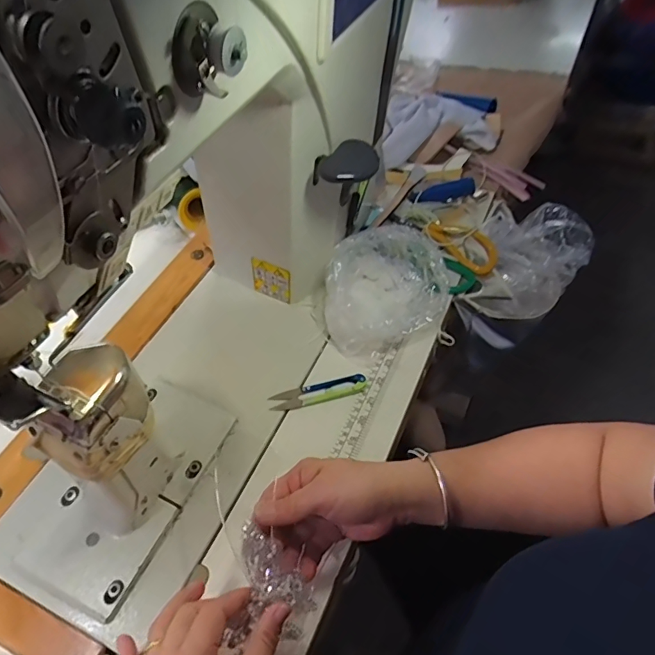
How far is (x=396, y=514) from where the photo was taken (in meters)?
0.371

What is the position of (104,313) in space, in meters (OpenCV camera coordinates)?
(-0.281, -0.018, 0.606)

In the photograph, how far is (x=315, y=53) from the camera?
0.333 metres

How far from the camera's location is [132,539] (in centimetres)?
41.5

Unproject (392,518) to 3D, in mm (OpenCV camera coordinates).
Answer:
(50, 147, 371)

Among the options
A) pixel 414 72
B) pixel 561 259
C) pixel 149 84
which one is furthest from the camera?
pixel 414 72

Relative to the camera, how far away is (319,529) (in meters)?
0.387

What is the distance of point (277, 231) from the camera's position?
0.489 meters

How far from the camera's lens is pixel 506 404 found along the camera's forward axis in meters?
1.799

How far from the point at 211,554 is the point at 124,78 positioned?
1.234 ft

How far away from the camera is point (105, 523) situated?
421 mm

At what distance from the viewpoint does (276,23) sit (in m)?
0.281

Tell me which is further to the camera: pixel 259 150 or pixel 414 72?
pixel 414 72

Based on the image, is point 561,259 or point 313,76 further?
point 561,259

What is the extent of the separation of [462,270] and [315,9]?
0.363 meters

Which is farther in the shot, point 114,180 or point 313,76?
point 313,76

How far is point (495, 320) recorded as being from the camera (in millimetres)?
611

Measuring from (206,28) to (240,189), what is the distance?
25.8cm

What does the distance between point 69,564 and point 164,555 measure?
7.6 centimetres

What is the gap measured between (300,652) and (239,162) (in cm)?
41.7

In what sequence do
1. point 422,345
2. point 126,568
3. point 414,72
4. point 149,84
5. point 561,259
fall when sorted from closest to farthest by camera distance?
point 149,84 < point 126,568 < point 422,345 < point 561,259 < point 414,72

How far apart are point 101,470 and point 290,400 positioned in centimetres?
21.1

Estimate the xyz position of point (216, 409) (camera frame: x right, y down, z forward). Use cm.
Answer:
(-11.5, 8.4, 49.6)
